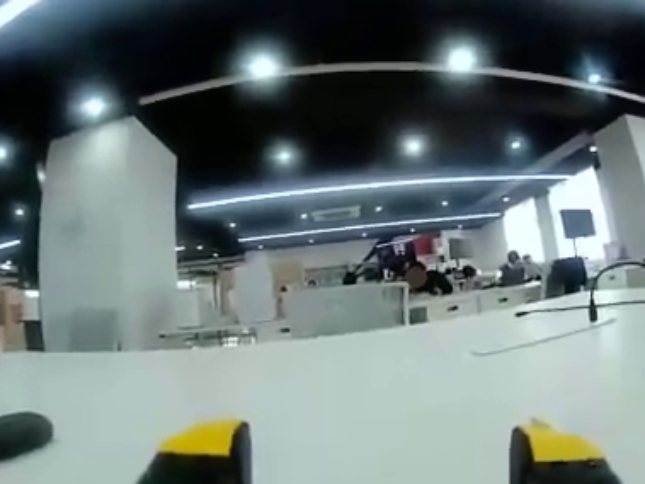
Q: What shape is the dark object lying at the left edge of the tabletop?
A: The part in view is smooth and rounded.
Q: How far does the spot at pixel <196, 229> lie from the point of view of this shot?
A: ~18.7 ft.
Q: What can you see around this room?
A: There is a white tabletop with black cables and a dark object on it, two yellow-and-black gripper fingers, pale pillars, ceiling lights, and desks with people in the background.
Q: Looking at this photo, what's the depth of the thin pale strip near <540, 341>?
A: ~1.6 ft.
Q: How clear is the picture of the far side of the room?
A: It is rather blurry, so small details in the background are hard to make out.
